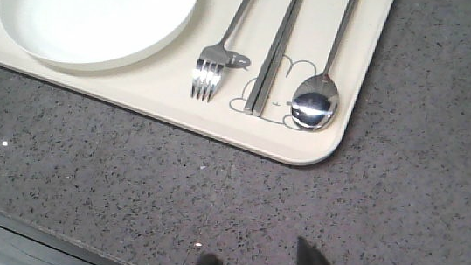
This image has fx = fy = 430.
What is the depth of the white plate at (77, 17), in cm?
39.3
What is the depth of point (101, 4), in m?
0.41
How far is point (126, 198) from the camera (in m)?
0.32
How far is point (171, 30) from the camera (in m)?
0.37
